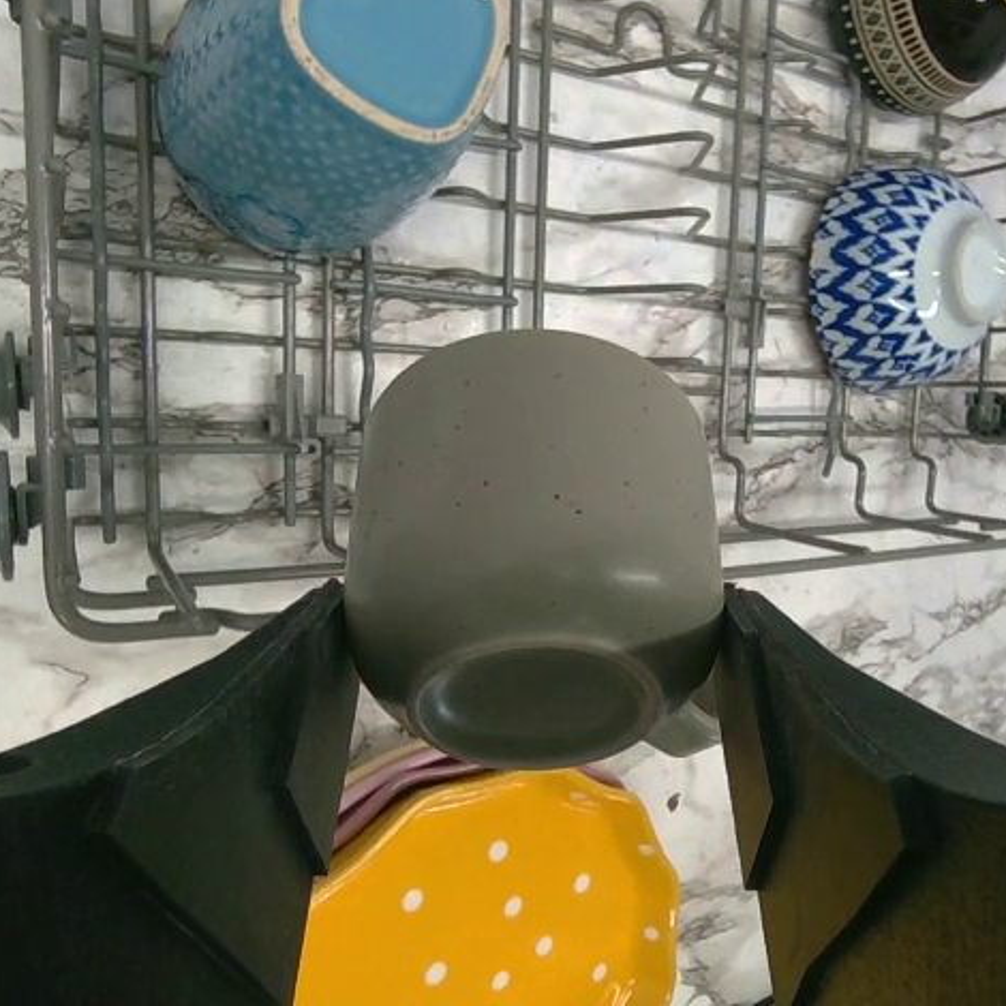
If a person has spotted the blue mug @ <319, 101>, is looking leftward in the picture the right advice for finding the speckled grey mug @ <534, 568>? no
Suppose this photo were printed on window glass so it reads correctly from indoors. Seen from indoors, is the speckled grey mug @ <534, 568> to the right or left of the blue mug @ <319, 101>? right
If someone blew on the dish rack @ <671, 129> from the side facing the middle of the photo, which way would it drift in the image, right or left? right
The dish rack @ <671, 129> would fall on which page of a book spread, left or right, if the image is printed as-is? right
